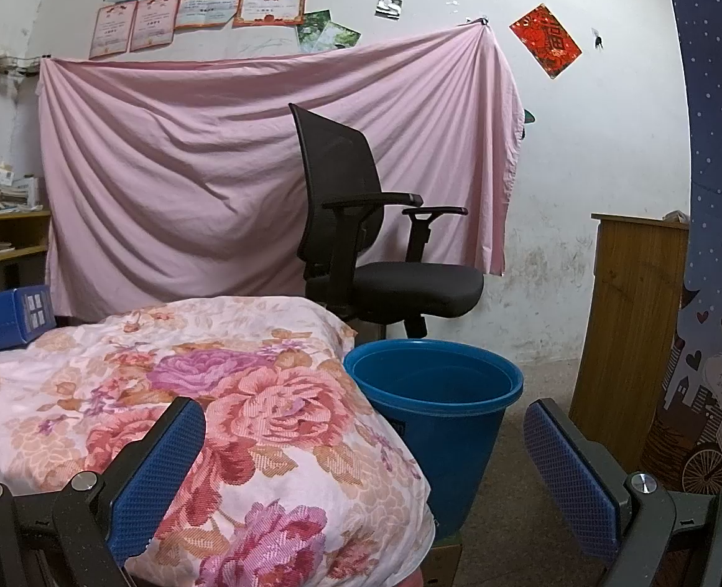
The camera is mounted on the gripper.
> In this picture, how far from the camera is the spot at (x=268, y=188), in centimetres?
approx. 127.4 cm
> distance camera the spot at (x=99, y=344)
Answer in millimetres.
approx. 411 mm
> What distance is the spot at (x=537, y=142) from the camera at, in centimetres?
approx. 146.9 cm
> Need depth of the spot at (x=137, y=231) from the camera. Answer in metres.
approx. 1.194 m
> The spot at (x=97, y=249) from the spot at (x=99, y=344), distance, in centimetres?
approx. 100.5 cm
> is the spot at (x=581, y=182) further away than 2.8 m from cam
nope
